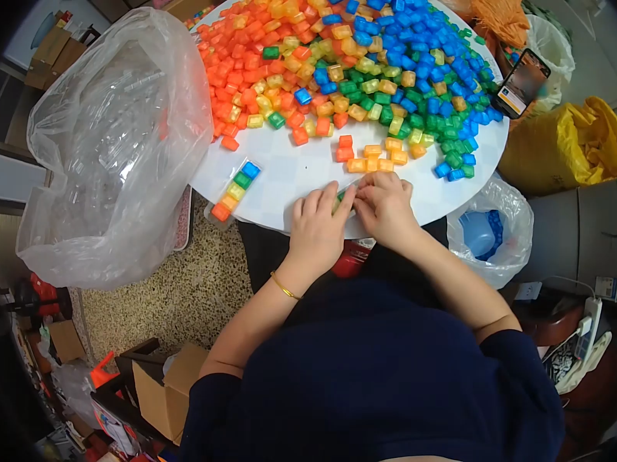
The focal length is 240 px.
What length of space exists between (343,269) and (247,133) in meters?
0.369

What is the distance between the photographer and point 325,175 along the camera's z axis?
1.218 feet

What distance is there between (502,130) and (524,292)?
73.5 cm

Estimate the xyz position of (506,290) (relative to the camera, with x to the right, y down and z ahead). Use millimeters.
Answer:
(792, 250, 684)

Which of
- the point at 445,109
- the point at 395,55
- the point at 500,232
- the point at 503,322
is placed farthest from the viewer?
the point at 500,232

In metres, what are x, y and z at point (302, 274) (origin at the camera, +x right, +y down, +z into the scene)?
(-0.008, 0.058, 0.313)

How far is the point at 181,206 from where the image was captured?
489 millimetres

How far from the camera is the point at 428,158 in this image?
360mm

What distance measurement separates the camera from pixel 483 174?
348mm

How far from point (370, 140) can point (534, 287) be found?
903 mm

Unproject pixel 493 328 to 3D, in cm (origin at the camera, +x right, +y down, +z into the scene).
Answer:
(24.4, 13.5, 22.4)

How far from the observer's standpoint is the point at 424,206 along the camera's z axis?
1.192 feet

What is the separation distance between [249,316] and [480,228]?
78.5 cm

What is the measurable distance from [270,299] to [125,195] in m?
0.340

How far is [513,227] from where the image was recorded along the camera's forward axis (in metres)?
0.527

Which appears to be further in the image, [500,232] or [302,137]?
[500,232]

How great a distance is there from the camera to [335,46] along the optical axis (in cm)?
27.9

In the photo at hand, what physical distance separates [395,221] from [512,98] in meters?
0.398

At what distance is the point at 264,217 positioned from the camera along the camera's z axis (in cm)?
37.2

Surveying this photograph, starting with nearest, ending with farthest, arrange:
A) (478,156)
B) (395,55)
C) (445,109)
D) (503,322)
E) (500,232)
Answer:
(503,322)
(395,55)
(445,109)
(478,156)
(500,232)

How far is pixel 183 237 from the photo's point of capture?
0.493 meters

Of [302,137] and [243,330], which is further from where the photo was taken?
[302,137]
